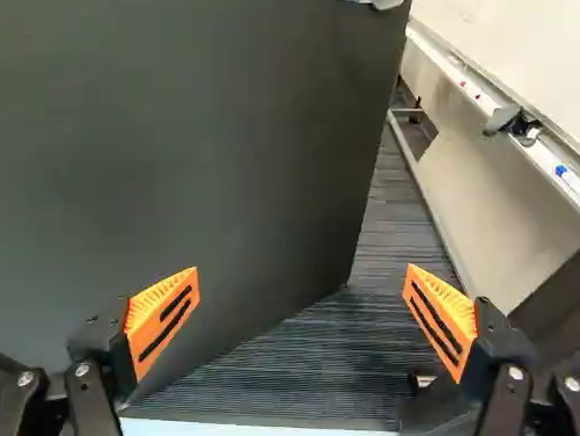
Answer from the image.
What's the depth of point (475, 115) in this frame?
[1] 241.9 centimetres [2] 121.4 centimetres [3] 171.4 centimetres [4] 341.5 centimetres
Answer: [2]
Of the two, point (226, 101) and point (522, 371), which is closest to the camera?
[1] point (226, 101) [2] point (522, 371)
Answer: [2]
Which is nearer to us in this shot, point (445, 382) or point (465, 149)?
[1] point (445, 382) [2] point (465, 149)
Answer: [1]
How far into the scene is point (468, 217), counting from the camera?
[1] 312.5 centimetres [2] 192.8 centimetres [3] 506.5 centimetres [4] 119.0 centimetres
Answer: [4]
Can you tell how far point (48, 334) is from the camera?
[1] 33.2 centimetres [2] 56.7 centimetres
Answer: [2]
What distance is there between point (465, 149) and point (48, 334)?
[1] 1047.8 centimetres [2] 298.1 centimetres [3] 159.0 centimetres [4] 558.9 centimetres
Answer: [3]
